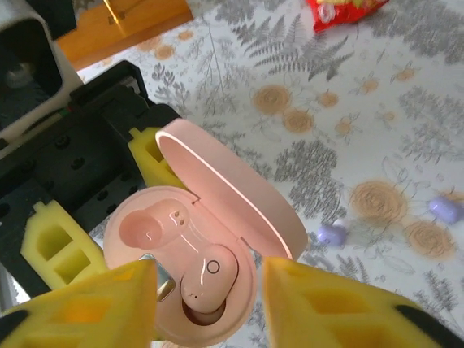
[request] Explaining to a person looking back at the camera: is the pink earbud near column 208, row 280 on their left or right relative to the lilac earbud near column 446, row 210?
[reply] right
[request] A tight bounding box around the lilac earbud near column 446, row 210 must grow to also include the pink earbud near column 208, row 280. Which side edge has to be pushed outward, the left or right one?
[reply] left
[request] If the camera fired its flash, would the pink earbud near column 208, row 280 catch more of that light than the lilac earbud near column 446, row 210?
[reply] yes
